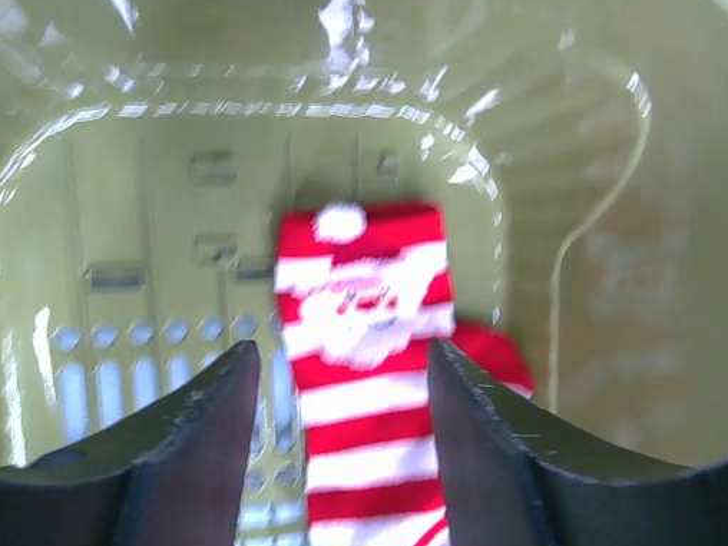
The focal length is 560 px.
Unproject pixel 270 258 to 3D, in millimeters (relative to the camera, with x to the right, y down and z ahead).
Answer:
(-44, -7, 258)

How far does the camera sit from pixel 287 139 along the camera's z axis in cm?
25.4

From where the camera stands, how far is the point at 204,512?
0.09 meters

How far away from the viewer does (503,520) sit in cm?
7.9

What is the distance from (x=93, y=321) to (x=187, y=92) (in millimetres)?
106

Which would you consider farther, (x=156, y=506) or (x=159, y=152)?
(x=159, y=152)

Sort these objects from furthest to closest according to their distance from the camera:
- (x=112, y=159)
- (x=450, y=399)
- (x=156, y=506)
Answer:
(x=112, y=159)
(x=450, y=399)
(x=156, y=506)

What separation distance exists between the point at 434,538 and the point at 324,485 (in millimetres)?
60

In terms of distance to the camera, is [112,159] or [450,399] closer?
[450,399]

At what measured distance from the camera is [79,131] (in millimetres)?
233

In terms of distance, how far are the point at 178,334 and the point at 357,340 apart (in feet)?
0.26

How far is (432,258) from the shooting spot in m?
0.27

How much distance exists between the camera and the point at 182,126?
0.24m

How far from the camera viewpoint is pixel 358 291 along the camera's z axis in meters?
0.26

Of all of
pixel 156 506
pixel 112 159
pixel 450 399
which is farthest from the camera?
pixel 112 159

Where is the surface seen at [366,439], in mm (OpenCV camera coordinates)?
(0, 75, 256)

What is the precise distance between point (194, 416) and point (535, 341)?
0.21 metres

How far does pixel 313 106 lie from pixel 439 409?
166mm

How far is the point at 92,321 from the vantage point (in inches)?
9.53

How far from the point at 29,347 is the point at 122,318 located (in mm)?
40

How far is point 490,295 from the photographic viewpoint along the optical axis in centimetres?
28.5

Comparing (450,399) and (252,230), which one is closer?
(450,399)

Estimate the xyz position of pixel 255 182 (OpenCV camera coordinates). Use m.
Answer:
(-0.049, -0.040, 0.253)
